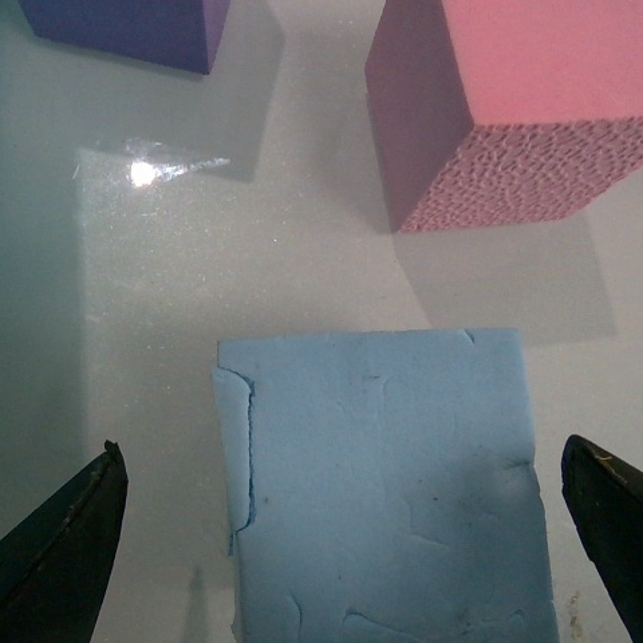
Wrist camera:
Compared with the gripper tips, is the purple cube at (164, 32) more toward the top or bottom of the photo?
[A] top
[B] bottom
[A] top
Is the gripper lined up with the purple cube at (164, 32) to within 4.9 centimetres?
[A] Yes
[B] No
[B] No
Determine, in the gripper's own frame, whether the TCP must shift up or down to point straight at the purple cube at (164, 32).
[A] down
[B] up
[B] up
